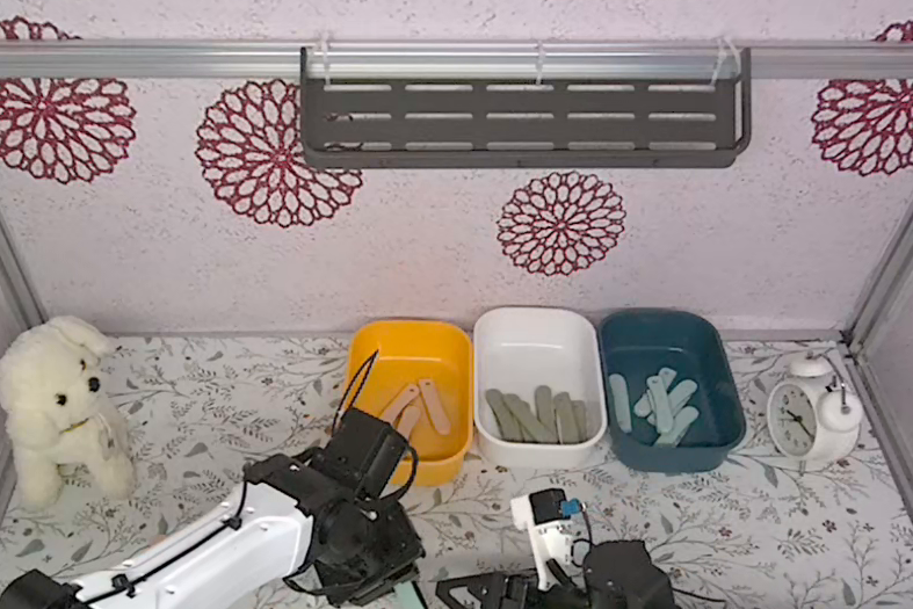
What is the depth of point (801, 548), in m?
1.019
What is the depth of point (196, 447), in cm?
111.6
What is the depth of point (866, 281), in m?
1.209
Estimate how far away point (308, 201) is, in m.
1.109
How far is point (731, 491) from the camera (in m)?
1.076
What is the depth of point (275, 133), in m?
1.033
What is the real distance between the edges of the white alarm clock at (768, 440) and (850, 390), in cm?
13.5
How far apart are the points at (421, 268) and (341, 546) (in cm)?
62.1
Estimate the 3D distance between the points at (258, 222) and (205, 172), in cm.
9.2
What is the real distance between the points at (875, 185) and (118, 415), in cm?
101.9
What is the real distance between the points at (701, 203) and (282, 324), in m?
0.602
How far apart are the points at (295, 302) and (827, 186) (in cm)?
72.2
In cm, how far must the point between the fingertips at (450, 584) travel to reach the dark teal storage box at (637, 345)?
50.6
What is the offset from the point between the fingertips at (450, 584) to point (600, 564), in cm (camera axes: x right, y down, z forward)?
11.6, -4.4, -14.9
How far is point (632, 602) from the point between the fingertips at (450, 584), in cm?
21.9
